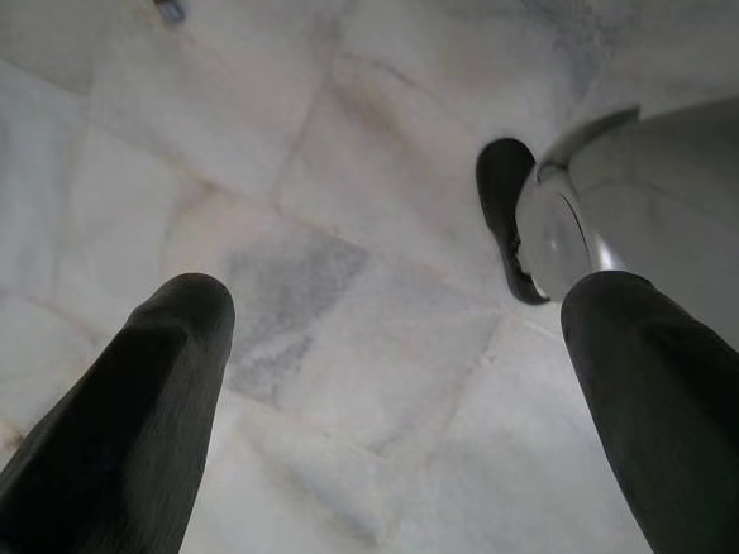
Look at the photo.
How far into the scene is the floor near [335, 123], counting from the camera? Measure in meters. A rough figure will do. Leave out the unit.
0.57

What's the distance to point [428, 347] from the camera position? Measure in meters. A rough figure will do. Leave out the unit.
0.61

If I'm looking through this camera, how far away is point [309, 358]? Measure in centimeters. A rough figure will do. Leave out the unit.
62

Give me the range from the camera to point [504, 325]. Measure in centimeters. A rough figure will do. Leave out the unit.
59

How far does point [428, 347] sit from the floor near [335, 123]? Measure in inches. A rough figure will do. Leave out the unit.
11

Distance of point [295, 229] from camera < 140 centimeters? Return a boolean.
true

